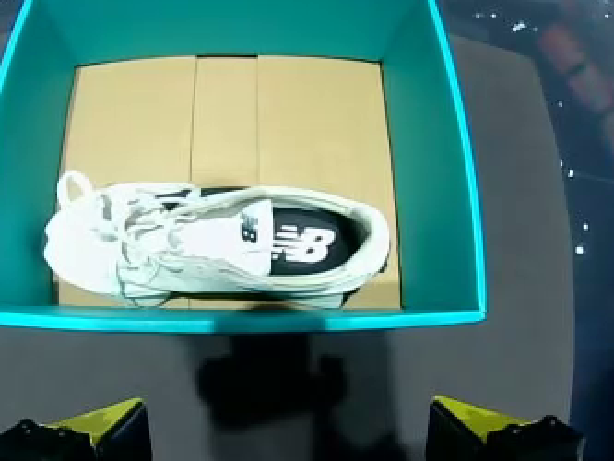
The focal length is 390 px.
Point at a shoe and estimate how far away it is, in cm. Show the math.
Position in the image: (135, 242)
Endpoints: (213, 296), (221, 191)
Apparent size = sqrt((221 - 213)^2 + (296 - 191)^2) = 105 px
True size ≈ 7.4 cm
Distance = focal length * true size / apparent size = 390 * 7.4 / 105 = 27.5 cm
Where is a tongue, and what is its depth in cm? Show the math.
Position in the image: (236, 238)
Endpoints: (177, 236), (271, 236)
Apparent size = 271 - 177 = 94 px
True size ≈ 6.7 cm
Distance = focal length * true size / apparent size = 390 * 6.7 / 94 = 27.8 cm
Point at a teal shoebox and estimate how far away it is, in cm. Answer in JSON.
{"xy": [176, 8], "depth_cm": 30.2}
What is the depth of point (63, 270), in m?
0.289
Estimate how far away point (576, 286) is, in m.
0.434
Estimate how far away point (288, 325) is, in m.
0.234
